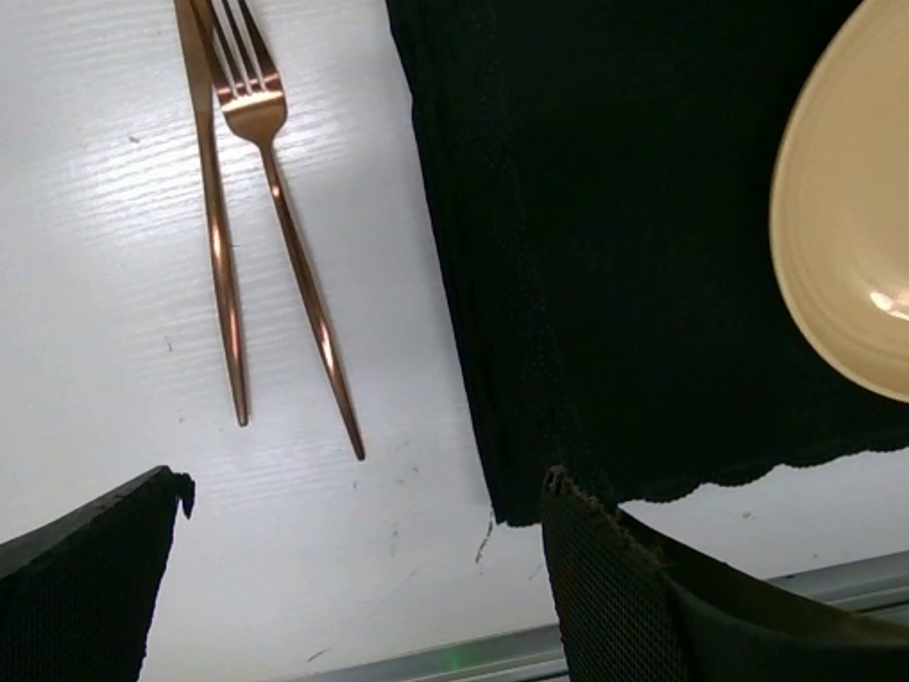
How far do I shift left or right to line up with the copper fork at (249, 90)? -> left: 51 millimetres
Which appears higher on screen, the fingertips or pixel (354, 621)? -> the fingertips
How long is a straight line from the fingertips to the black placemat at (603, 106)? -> 222 millimetres
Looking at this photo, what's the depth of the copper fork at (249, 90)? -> 288 millimetres
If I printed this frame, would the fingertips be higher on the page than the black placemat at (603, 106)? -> no
